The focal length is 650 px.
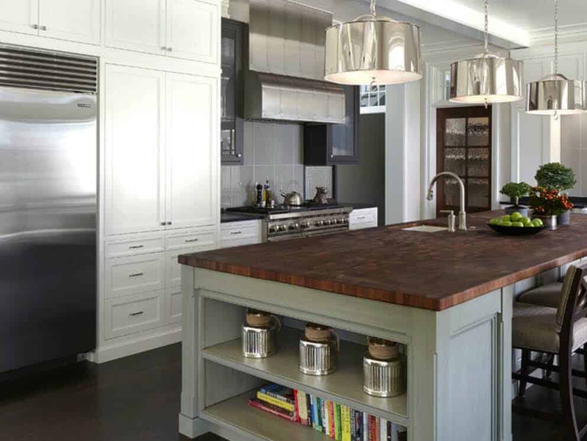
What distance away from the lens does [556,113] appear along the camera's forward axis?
4794 mm

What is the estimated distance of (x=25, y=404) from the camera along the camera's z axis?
12.4 feet

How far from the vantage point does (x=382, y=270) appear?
9.04 ft

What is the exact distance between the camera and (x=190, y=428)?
3243 millimetres

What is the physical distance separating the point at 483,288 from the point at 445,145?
6.23 metres

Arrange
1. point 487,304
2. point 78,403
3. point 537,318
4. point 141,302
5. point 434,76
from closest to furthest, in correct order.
point 487,304 < point 537,318 < point 78,403 < point 141,302 < point 434,76

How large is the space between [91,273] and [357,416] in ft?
7.94

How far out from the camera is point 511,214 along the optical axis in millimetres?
4107

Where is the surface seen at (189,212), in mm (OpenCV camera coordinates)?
(-808, -59, 5159)

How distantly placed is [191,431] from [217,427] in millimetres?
129

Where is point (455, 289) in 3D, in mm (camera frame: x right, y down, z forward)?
(583, 249, 2299)

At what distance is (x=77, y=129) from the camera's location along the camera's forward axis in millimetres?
4350

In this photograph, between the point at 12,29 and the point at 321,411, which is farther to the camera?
the point at 12,29

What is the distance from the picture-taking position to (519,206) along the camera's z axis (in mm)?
4787

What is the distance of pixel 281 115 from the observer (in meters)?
6.01

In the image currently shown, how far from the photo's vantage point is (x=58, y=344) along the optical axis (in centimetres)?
433

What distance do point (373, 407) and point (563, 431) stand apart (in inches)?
51.3

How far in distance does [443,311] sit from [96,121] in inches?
120

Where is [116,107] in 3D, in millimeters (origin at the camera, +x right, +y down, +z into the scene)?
(-1212, -776, 4601)

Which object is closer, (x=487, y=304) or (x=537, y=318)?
(x=487, y=304)

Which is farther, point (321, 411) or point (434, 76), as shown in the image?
point (434, 76)

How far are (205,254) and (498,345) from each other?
1.48 meters

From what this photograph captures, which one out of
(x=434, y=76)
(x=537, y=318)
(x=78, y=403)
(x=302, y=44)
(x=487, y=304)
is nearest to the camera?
(x=487, y=304)
